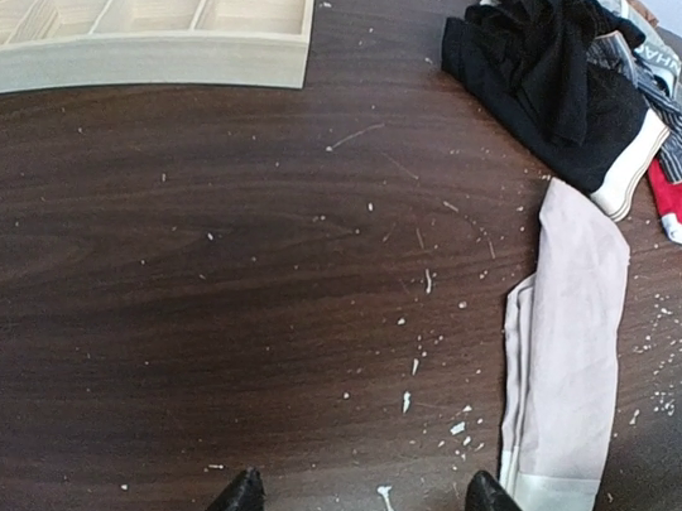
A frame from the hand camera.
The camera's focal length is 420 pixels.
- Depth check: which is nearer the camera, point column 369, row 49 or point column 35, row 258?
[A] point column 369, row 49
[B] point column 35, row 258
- [B]
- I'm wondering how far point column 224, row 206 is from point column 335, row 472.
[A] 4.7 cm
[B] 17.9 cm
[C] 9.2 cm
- [B]
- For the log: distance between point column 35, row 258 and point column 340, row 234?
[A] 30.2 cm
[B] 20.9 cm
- [B]
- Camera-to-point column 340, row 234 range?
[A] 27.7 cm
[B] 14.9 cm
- [A]
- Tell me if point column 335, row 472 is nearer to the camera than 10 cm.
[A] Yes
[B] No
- [B]
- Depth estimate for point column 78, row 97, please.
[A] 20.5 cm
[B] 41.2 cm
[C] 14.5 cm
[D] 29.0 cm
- [D]
